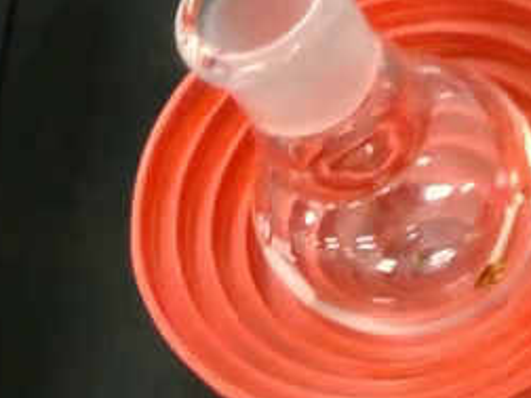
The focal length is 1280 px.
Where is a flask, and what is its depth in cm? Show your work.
Pixel: (401, 173)
Endpoints: (257, 243), (422, 57)
Apparent span = √((422 − 257)² + (243 − 57)²) = 249 px
Real span ≈ 4.1 cm
Depth = focal length × real span ÷ apparent span = 1280 × 4.1 ÷ 249 = 21.1 cm
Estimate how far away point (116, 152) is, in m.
0.307
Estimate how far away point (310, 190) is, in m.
0.207
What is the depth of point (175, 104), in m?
0.241
